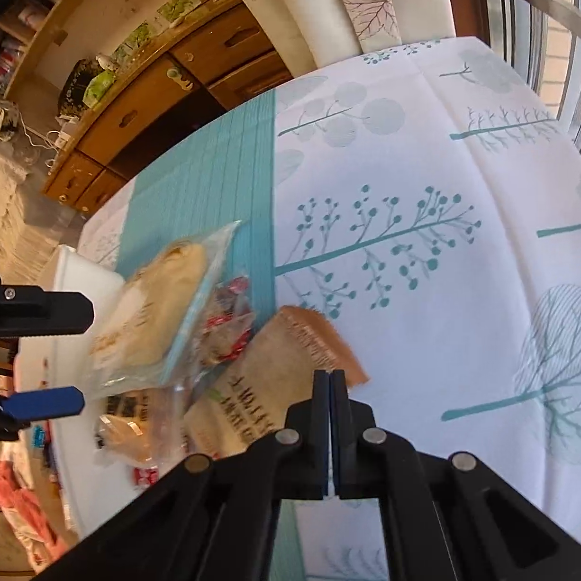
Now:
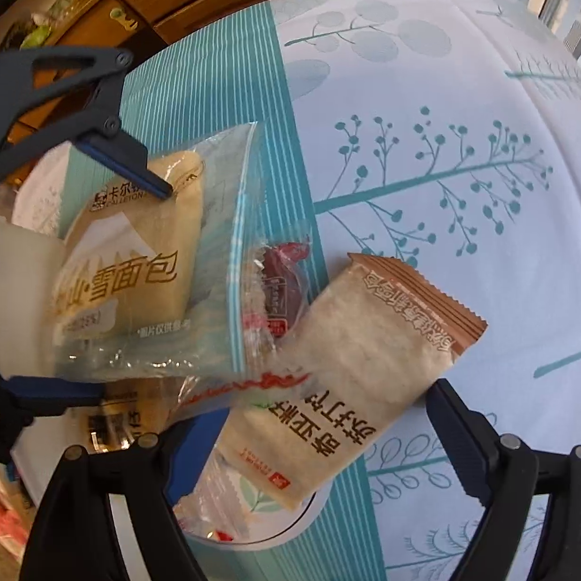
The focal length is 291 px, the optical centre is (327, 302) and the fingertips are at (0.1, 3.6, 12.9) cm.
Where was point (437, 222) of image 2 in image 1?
[358, 282]
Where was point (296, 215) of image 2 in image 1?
[264, 276]
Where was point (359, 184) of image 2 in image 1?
[306, 253]
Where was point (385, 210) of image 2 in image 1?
[321, 273]
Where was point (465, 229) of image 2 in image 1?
[381, 286]
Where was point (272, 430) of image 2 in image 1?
[219, 419]
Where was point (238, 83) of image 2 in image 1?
[243, 169]
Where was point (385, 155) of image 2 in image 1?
[328, 229]
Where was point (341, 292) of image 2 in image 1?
[271, 330]
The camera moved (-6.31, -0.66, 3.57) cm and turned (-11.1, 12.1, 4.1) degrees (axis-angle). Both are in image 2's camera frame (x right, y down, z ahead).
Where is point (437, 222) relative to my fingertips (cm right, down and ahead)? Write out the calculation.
Same point in image 1: (358, 282)
Lens distortion: small
With the camera's turn undone = (358, 282) rotated by (11.1, -12.1, -4.1) degrees = (293, 224)
Shift in x = 293 − 437 = -144 px
Pixels from centre = 293 − 327 = -34 px
Depth = (focal length × move right − pixels from centre × move ahead) ÷ shift = (291 × (-6.31) − (-34) × 3.57) ÷ (-144) = (-1836.21 − (-121.38)) ÷ (-144) = -1714.83 ÷ (-144) = 11.9 cm
Right of the camera ≈ 4.9 cm
Down from the camera ≈ -3.5 cm
Offset = (right, down, depth) − fingertips = (4.9, -3.5, 11.9) − (0.1, 3.6, 12.9) = (4.8, -7.1, -1.0) cm
Between the fingers? no
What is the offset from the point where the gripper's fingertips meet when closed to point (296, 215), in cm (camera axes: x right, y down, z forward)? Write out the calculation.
Same point in image 1: (264, 276)
Lens distortion: small
With the camera's turn undone = (264, 276) rotated by (11.1, -12.1, -4.1) degrees = (187, 221)
Shift in x = 187 − 296 = -109 px
Pixels from centre = 187 − 327 = -140 px
Depth = (focal length × move right − pixels from centre × move ahead) ÷ shift = (291 × (-6.31) − (-140) × 3.57) ÷ (-109) = (-1836.21 − (-499.8)) ÷ (-109) = -1336.41 ÷ (-109) = 12.3 cm
Right of the camera = (x − centre x) × depth ÷ focal length = (296 − 327) × 12.3 ÷ 291 = -1.3 cm
Down from the camera = (y − centre y) × depth ÷ focal length = (215 − 302) × 12.3 ÷ 291 = -3.7 cm
Offset = (right, down, depth) − fingertips = (-1.3, -3.7, 12.3) − (0.1, 3.6, 12.9) = (-1.4, -7.3, -0.6) cm
Between the fingers? no
